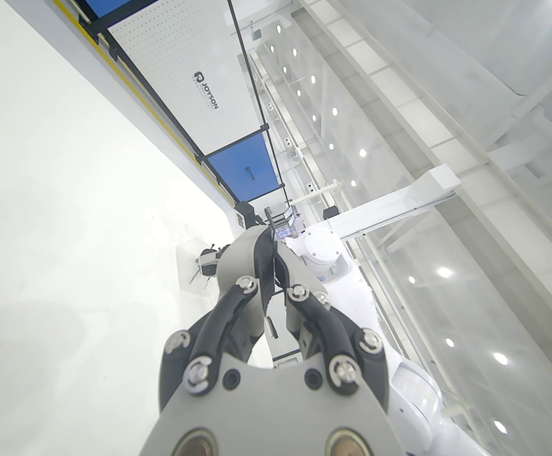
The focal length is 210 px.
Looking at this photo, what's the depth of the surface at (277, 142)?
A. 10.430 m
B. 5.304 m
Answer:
B
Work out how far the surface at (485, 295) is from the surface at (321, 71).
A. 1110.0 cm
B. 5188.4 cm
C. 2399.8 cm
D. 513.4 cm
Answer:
D
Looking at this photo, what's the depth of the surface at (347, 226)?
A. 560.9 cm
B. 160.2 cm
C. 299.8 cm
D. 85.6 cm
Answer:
C
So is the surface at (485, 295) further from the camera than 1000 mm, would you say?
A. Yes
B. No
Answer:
A
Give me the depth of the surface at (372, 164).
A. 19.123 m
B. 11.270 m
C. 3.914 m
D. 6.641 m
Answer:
C
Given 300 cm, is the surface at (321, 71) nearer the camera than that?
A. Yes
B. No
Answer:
B
